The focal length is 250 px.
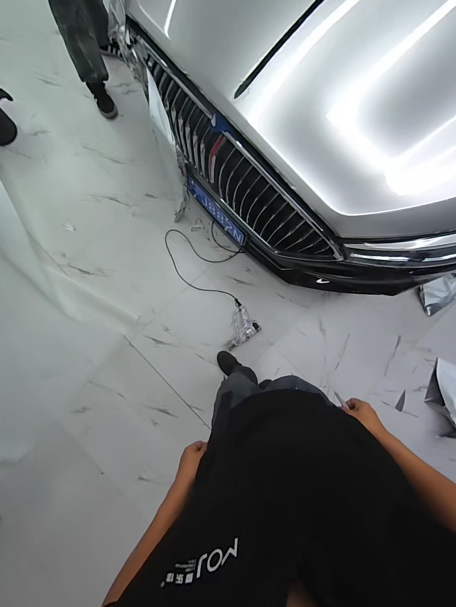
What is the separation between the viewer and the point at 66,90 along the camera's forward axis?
159.4cm

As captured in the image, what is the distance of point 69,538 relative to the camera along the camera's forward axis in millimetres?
1398

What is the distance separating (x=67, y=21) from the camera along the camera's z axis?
48.07 inches

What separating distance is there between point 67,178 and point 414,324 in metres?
2.405

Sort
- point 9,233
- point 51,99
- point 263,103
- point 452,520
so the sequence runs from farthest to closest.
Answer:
point 263,103, point 51,99, point 9,233, point 452,520

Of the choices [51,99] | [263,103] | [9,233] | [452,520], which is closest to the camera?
[452,520]

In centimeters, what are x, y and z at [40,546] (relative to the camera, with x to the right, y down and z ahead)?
(-104.8, 135.9, 139.9)

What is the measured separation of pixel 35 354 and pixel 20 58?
1897 mm

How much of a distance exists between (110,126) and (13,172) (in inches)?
26.16

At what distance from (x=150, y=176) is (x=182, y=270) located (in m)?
0.676

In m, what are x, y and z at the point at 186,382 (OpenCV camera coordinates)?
(-0.252, 0.476, 1.518)

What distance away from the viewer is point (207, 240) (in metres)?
1.562

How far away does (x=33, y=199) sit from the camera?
155.8cm

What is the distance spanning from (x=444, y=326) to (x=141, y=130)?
2.359 metres

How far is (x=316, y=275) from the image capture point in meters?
1.228

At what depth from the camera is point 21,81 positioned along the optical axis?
5.170 feet

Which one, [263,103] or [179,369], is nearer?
[179,369]

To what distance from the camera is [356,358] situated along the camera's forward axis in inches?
61.96

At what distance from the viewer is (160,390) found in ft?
4.929

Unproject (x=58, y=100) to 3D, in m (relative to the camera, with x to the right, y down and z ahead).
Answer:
(-1.076, -1.289, 1.593)

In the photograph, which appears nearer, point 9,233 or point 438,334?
point 9,233

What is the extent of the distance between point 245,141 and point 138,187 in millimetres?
1093
